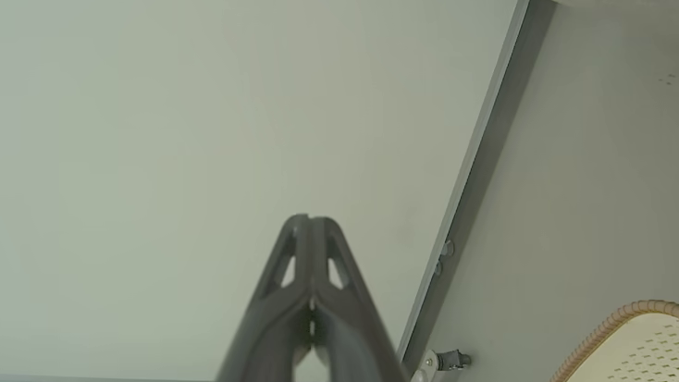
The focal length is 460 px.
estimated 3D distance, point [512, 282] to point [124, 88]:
28.3 in.
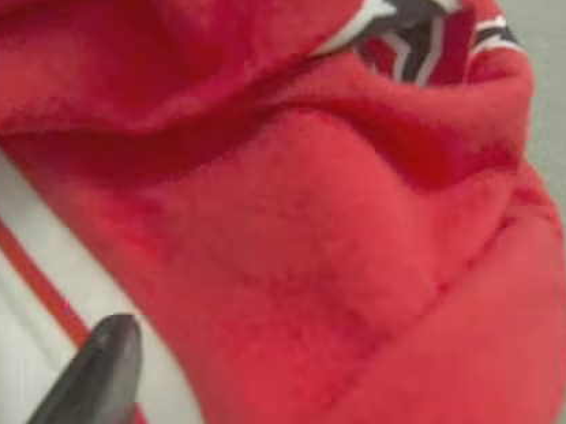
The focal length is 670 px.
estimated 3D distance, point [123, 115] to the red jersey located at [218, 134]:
0.6 in.
